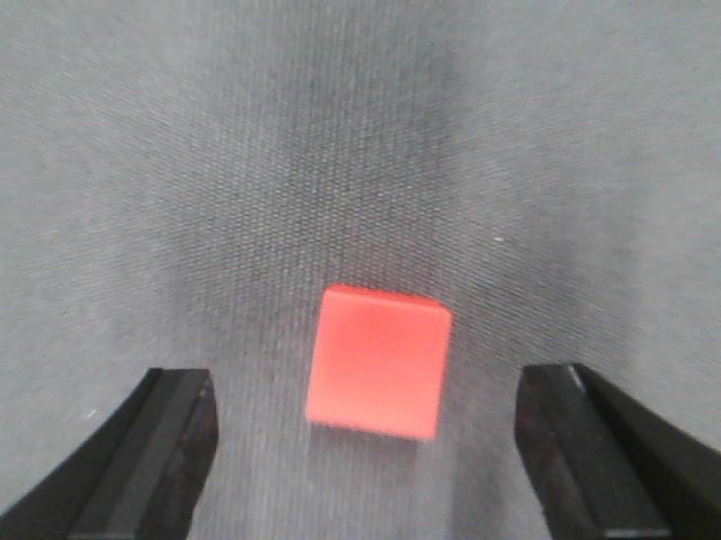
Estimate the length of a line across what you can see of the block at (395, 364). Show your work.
Real size ≈ 3.5 cm
Endpoints: (313, 352), (444, 371)
Apparent size = sqrt((444 - 313)^2 + (371 - 352)^2) = 132 px
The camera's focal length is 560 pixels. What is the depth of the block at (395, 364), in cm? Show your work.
Depth = focal length * real size / apparent size = 560 * 3.5 / 132 = 14.8 cm
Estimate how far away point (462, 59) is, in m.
0.182
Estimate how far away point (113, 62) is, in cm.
18.0
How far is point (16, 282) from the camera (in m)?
0.179
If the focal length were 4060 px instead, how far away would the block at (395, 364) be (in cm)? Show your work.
Depth = focal length * real size / apparent size = 4060 * 3.5 / 132 = 107.7 cm
